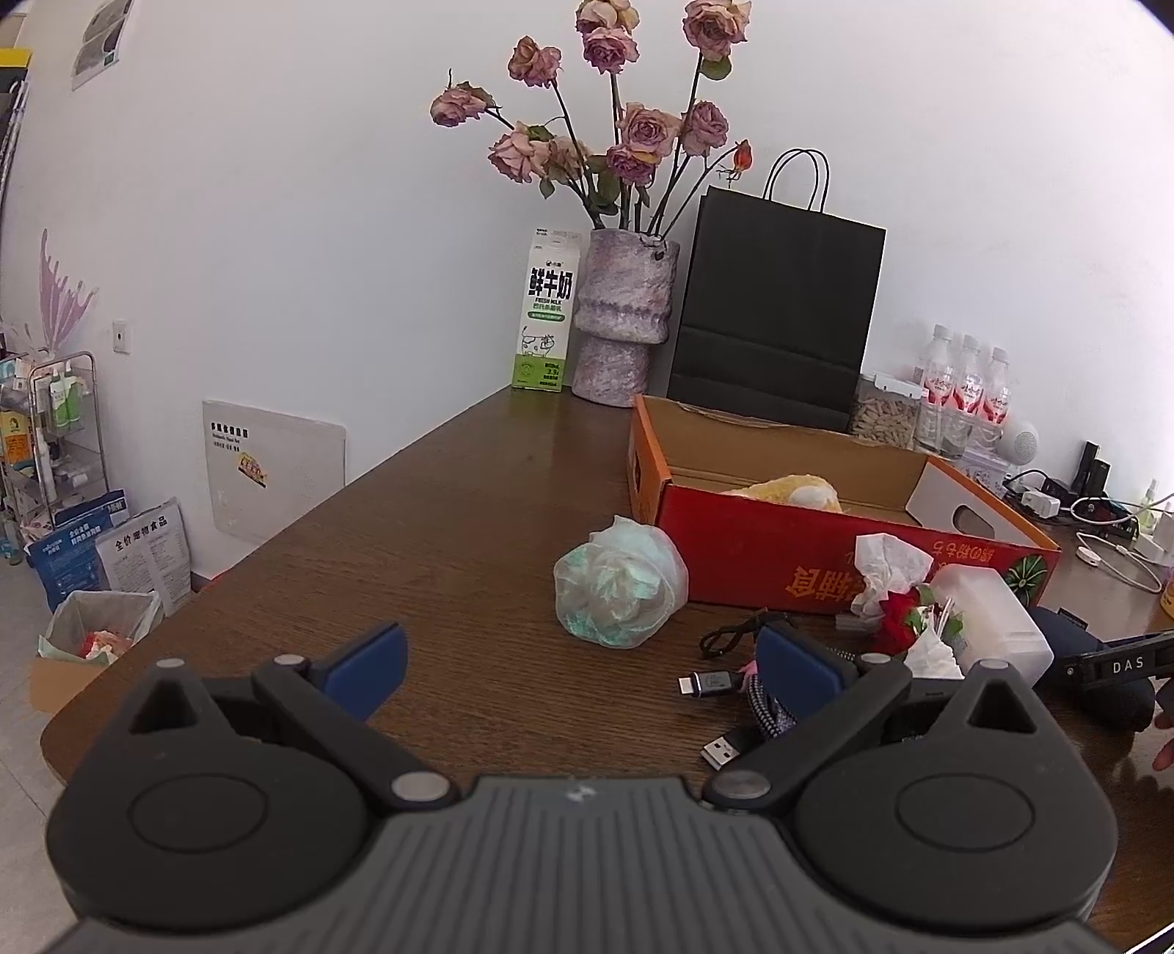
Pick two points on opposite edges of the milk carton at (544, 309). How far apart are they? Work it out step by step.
Physical size: about 6.9 cm
Edges: (522, 306), (571, 313)
Size in pixels = sqrt((571 - 522)^2 + (313 - 306)^2) = 49 px
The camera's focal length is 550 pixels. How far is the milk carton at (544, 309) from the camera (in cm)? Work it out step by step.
Depth = focal length * physical size / size in pixels = 550 * 6.9 / 49 = 77.4 cm
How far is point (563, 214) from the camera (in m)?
0.775
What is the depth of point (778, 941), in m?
0.034
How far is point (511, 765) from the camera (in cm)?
19.2
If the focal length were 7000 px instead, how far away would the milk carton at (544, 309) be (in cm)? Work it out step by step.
Depth = focal length * physical size / size in pixels = 7000 * 6.9 / 49 = 985.7 cm
